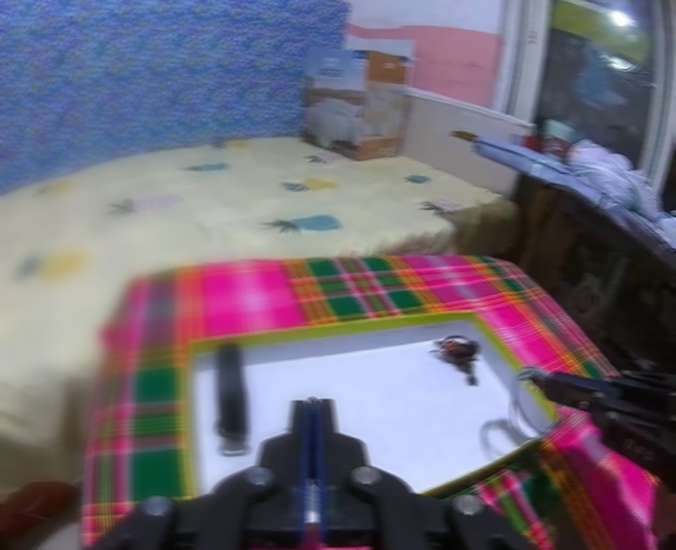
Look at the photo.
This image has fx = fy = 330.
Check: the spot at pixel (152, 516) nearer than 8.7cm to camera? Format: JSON {"result": true}
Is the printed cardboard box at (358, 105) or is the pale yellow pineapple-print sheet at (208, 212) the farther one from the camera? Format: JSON {"result": "printed cardboard box"}
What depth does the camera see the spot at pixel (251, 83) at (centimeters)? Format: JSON {"result_cm": 126.7}
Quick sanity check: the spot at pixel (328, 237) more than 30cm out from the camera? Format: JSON {"result": true}
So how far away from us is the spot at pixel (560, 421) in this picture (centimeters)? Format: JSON {"result_cm": 24.9}
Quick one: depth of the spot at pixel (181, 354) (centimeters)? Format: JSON {"result_cm": 25.5}
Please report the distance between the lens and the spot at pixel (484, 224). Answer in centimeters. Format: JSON {"result_cm": 98.7}
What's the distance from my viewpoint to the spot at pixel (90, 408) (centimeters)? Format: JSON {"result_cm": 31.3}
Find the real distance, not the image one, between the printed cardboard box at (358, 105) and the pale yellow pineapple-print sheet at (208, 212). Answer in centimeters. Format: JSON {"result_cm": 89.0}
